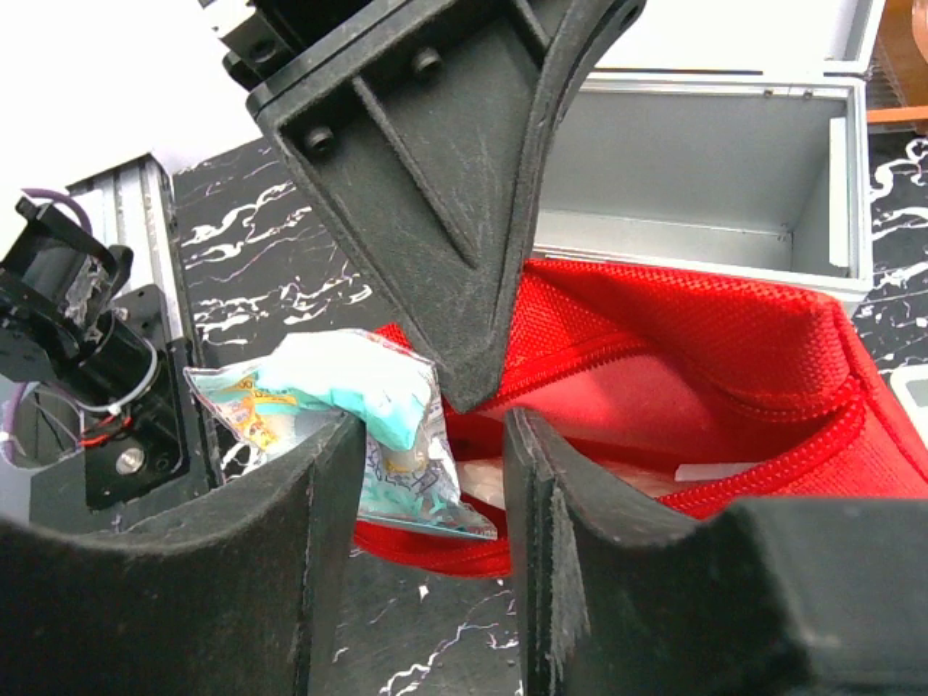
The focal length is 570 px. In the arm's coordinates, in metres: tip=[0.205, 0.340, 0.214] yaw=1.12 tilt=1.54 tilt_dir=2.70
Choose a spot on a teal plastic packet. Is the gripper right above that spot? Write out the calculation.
Teal plastic packet: at (364, 413)
Where the gripper would land: (434, 417)
Error right in the picture: about -0.012 m
Error up in the picture: about -0.009 m
Picture right, in the arm's axes = (cos(yaw), sin(yaw)) = (cos(1.12), sin(1.12)) = (0.436, 0.900)
Picture up, in the arm's axes = (-sin(yaw), cos(yaw)) = (-0.900, 0.436)
Move = error right * picture right + error up * picture up = -0.012 * (0.436, 0.900) + (-0.009) * (-0.900, 0.436) = (0.003, -0.015) m
Goal = tip + move = (0.205, 0.340) + (0.003, -0.015) = (0.208, 0.325) m
Length of the move = sqrt(0.003^2 + (-0.015)^2) = 0.015 m
Lined up (within 0.02 m)? 0.015 < 0.02, so yes
